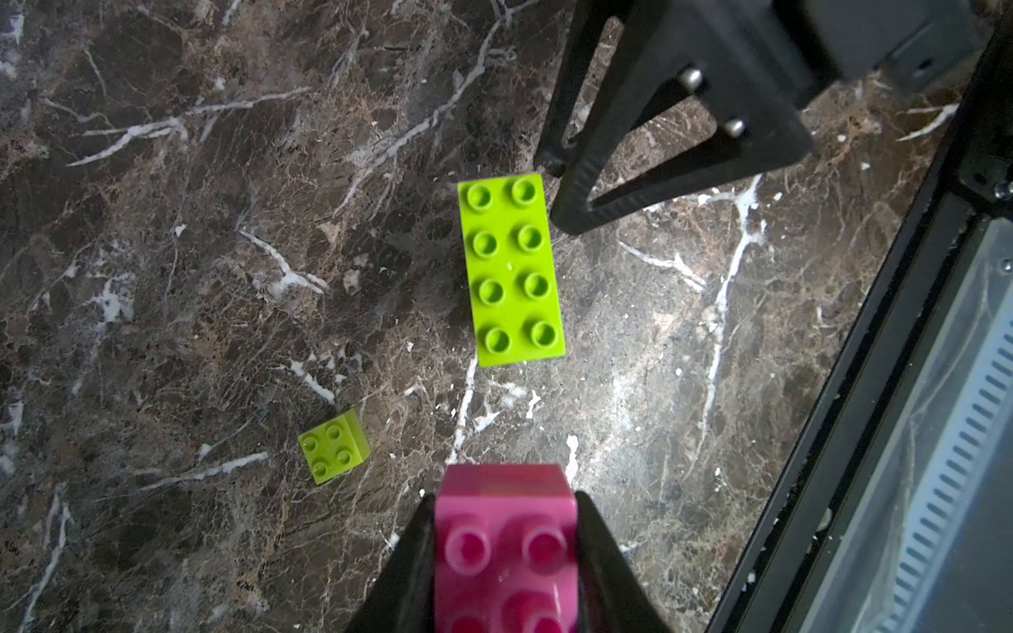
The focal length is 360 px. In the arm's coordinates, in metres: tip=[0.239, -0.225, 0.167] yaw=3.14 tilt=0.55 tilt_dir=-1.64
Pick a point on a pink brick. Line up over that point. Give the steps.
Pink brick: pixel (504, 506)
Spot straight below the gripper: (498, 508)
Offset right in the picture ~ 0.000 m
Offset up in the picture ~ 0.008 m
Picture right, in the arm's axes = (cos(yaw), sin(yaw)) = (cos(3.14), sin(3.14)) = (-1.000, 0.002)
Picture up, in the arm's axes = (-sin(yaw), cos(yaw)) = (-0.002, -1.000)
Move = offset right * picture right + offset up * picture up = 0.000 * (-1.000, 0.002) + 0.008 * (-0.002, -1.000) = (0.000, -0.008) m
New position = tip + move = (0.239, -0.225) + (0.000, -0.008) = (0.239, -0.233) m
Distance to move = sqrt(0.000**2 + (-0.008)**2) = 0.008 m
Lined up before moving (within 0.02 m)? 0.008 < 0.02, so yes
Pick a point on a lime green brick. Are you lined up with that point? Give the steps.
Lime green brick: pixel (504, 218)
Spot straight below the gripper: (498, 508)
Offset right in the picture ~ 0.003 m
Offset up in the picture ~ 0.083 m
Picture right, in the arm's axes = (cos(yaw), sin(yaw)) = (cos(3.14), sin(3.14)) = (-1.000, 0.002)
Picture up, in the arm's axes = (-sin(yaw), cos(yaw)) = (-0.002, -1.000)
Move = offset right * picture right + offset up * picture up = 0.003 * (-1.000, 0.002) + 0.083 * (-0.002, -1.000) = (-0.003, -0.083) m
New position = tip + move = (0.239, -0.225) + (-0.003, -0.083) = (0.236, -0.308) m
Distance to move = sqrt((-0.003)**2 + (-0.083)**2) = 0.083 m
Lined up (within 0.02 m)? 0.083 >= 0.02, so no
